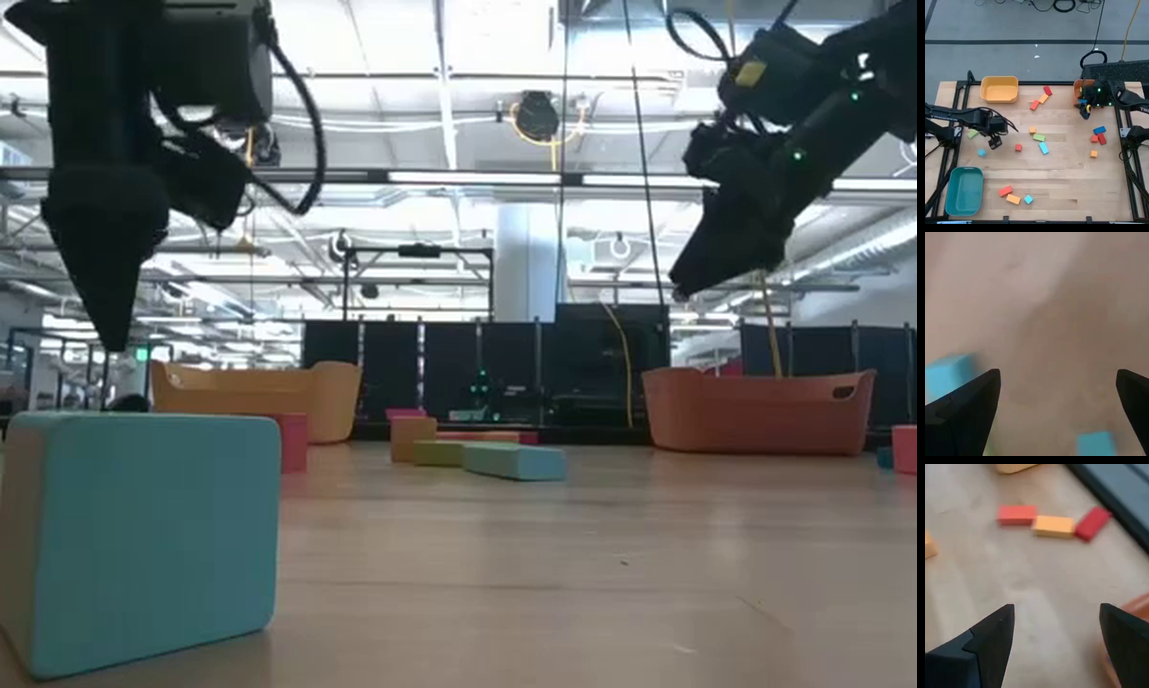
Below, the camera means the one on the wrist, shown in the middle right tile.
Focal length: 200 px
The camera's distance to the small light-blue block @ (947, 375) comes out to 16 centimetres.
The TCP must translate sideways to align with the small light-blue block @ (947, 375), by 8 centimetres left.
